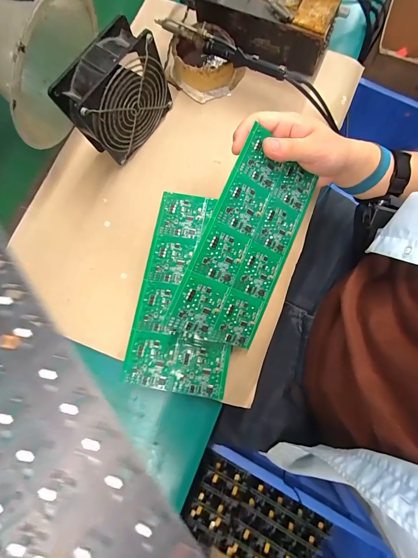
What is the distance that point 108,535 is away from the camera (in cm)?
15.2

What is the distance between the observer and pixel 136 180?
1.267ft

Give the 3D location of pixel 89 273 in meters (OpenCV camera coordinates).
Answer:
(-0.145, -0.014, 0.388)

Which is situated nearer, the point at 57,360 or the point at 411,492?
the point at 57,360

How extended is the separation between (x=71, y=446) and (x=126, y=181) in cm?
31.3

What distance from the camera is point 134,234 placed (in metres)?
0.39

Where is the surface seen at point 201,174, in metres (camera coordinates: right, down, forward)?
(-0.009, -0.145, 0.383)

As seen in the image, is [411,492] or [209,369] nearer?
[411,492]

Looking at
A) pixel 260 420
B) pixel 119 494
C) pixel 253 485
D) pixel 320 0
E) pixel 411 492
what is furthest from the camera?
pixel 253 485

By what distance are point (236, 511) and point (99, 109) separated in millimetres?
951

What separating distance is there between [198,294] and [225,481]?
2.427 ft

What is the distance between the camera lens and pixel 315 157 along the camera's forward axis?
0.949 feet

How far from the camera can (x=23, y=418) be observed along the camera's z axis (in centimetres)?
15.5

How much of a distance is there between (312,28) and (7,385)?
0.44 meters

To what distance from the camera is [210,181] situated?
382 mm

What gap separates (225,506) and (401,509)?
2.458 ft

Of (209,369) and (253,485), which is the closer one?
(209,369)

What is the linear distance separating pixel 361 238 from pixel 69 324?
44.5cm

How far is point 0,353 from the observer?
0.16m

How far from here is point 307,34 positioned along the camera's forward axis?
0.31m

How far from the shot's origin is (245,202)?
0.30 meters

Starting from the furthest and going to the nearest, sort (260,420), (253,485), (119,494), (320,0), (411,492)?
(253,485) > (260,420) > (320,0) > (411,492) > (119,494)

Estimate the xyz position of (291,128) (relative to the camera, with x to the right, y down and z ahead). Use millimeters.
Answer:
(90, -166, 291)
